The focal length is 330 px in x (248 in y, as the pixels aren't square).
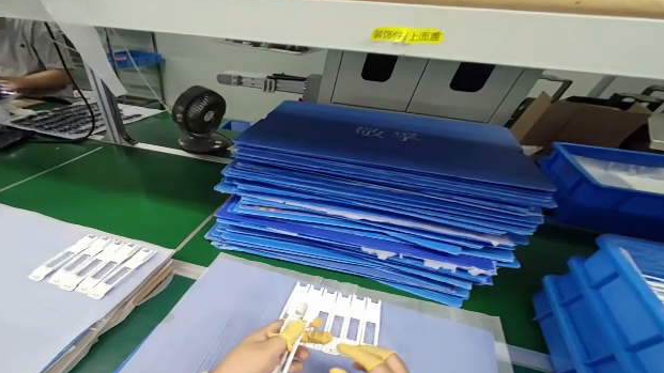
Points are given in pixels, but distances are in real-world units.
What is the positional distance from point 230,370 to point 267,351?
0.04m

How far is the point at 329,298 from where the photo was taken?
537mm

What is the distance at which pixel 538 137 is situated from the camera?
51.70 inches

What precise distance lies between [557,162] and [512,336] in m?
0.82

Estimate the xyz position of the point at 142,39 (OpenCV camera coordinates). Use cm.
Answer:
(-163.7, -163.6, 299.4)

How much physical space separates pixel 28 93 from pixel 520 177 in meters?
1.83

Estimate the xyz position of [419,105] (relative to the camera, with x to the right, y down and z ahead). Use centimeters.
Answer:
(31.3, -39.5, 153.4)

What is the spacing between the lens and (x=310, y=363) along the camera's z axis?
1.326 ft

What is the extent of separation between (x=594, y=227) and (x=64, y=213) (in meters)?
1.52

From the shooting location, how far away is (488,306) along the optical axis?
54.08 inches

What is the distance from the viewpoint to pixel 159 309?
0.46 m

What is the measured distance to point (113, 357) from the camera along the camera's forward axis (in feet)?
1.19

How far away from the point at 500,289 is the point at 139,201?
149.8cm

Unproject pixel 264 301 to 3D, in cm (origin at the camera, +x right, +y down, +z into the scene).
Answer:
(-10.8, 24.8, 50.0)

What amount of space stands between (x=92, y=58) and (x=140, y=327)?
46.8 centimetres

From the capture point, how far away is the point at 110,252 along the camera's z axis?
497 mm

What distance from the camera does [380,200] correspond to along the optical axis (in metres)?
0.58

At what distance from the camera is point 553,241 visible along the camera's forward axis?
1.35m
